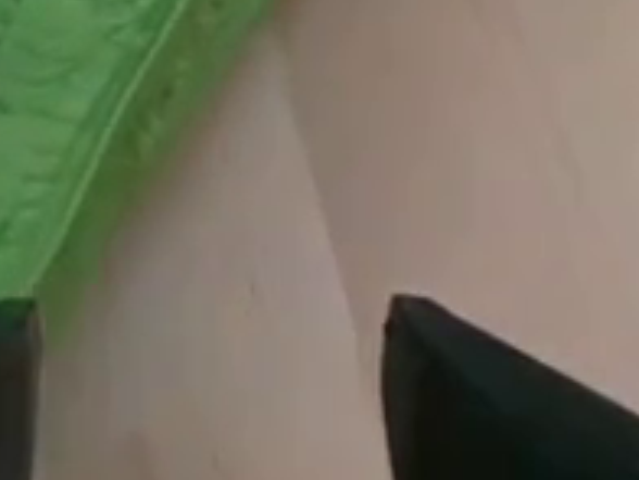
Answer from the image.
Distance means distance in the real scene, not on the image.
Please give distance of the spot at pixel 158,302 from the spot at pixel 389,106. No need to be exact.
A straight line from the spot at pixel 158,302 to the spot at pixel 389,106 would be 0.07m long.
Taking depth into account, what's the distance between the spot at pixel 500,191 and the spot at pixel 575,334? No need to be exact.
The segment joining the spot at pixel 500,191 and the spot at pixel 575,334 has a length of 0.03m.
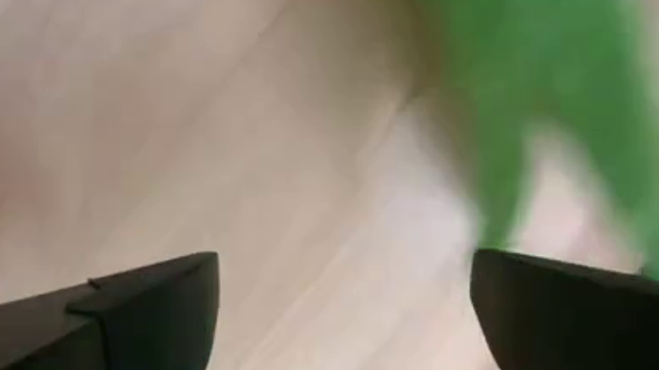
Please give distance of the spot at pixel 556,277 from the spot at pixel 152,205. No need to be exact.
A straight line from the spot at pixel 556,277 to the spot at pixel 152,205 would be 0.09m long.
Taking depth into account, what's the distance between the spot at pixel 513,346 and the spot at pixel 140,28? No need to be exact.
The segment joining the spot at pixel 513,346 and the spot at pixel 140,28 has a length of 0.10m.
